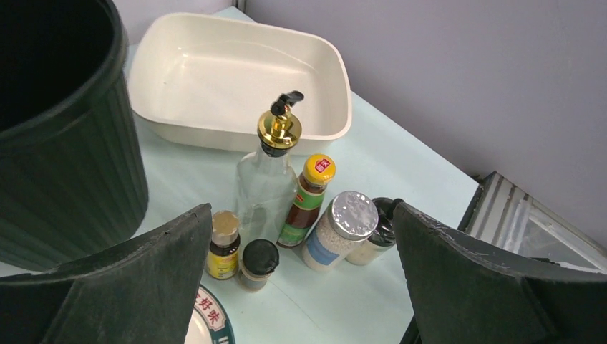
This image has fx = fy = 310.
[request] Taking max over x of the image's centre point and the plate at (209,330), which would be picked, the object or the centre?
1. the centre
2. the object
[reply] 1
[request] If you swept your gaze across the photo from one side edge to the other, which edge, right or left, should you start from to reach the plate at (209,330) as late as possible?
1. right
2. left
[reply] 1
